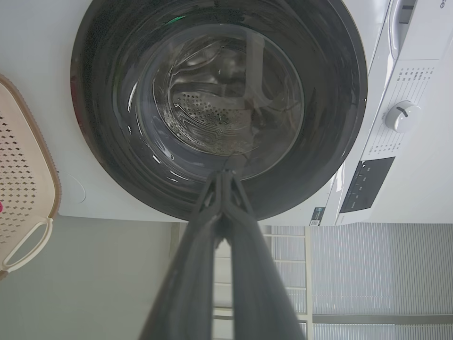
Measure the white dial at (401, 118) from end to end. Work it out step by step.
Actual size: about 5.6 cm
Endpoints: (395, 131), (411, 102)
Size in pixels = sqrt((411 - 395)^2 + (131 - 102)^2) = 33 px
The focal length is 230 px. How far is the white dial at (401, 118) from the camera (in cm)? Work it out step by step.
Depth = focal length * actual size / size in pixels = 230 * 5.6 / 33 = 39.0 cm
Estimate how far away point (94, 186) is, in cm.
55.7
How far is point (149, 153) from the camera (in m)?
0.47
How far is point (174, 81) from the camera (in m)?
0.45
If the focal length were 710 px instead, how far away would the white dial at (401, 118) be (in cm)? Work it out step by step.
Depth = focal length * actual size / size in pixels = 710 * 5.6 / 33 = 120.5 cm
